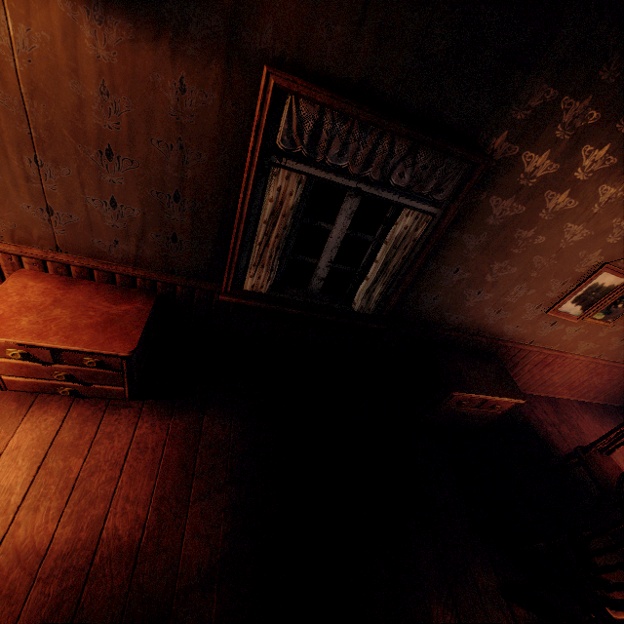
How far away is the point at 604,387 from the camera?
4.60m

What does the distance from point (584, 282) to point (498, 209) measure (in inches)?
56.0

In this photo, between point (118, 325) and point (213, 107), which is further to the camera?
point (118, 325)

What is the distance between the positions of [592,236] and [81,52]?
153 inches

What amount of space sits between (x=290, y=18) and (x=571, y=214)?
254 cm

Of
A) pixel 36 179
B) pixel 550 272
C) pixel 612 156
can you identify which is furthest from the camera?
pixel 550 272

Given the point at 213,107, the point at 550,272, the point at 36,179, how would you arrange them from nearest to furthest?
the point at 213,107
the point at 36,179
the point at 550,272

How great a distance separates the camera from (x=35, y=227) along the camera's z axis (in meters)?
2.21

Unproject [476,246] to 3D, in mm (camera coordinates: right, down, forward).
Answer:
(1416, -567, 2689)

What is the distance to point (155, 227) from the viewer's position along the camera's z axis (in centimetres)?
230

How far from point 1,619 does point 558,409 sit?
588 cm

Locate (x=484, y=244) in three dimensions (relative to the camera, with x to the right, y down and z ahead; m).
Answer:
(1.48, -0.58, 2.68)

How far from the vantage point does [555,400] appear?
460cm

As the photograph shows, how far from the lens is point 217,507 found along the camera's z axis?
7.44ft

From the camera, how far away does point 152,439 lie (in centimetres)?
245

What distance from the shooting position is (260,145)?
1.92 m

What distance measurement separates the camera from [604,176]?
7.76 feet

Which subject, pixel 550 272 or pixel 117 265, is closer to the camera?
pixel 117 265

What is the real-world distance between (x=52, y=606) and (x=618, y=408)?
7163 millimetres

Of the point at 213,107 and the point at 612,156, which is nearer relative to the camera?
the point at 213,107

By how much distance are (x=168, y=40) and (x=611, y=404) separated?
23.4ft

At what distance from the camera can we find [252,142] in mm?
1900

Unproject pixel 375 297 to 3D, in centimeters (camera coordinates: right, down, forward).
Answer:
(60, -13, 292)
